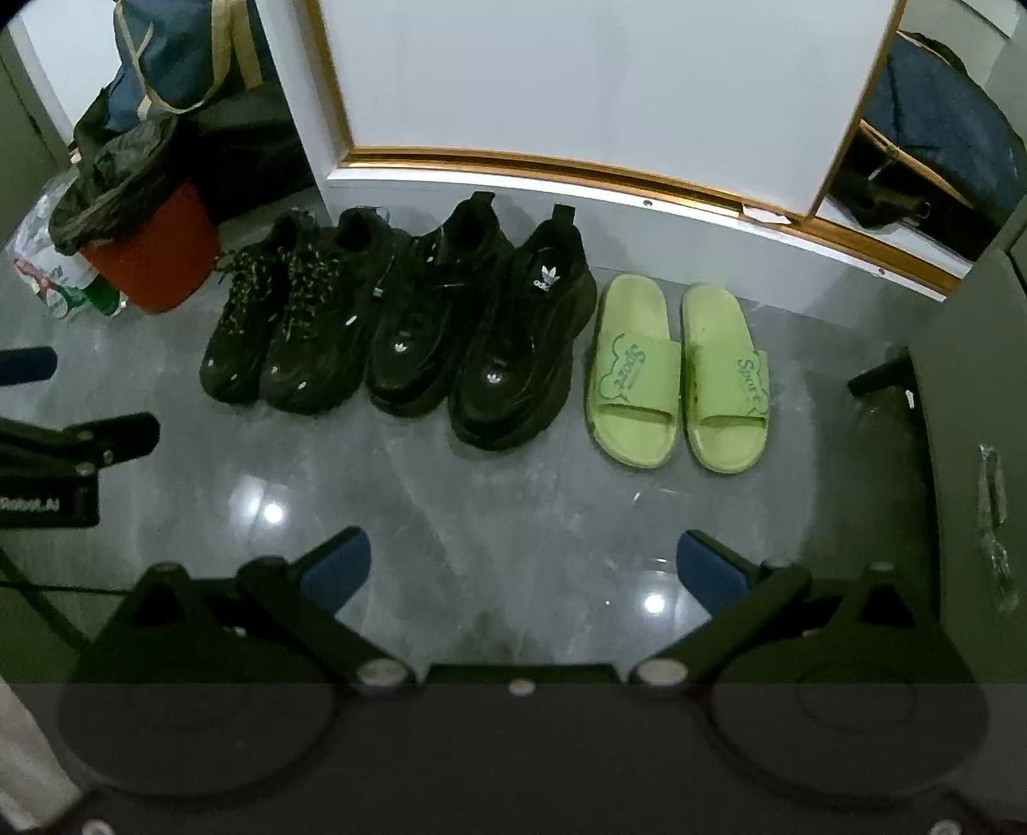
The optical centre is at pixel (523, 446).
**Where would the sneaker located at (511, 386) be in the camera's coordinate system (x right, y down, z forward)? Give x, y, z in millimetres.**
(-10, -48, 430)

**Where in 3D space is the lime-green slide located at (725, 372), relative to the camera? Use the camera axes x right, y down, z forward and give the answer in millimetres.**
(204, -68, 451)

